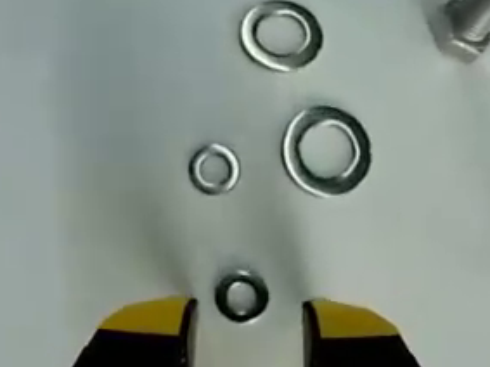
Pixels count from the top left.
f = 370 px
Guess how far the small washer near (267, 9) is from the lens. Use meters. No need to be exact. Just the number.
0.16

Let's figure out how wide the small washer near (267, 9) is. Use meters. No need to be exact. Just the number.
0.03

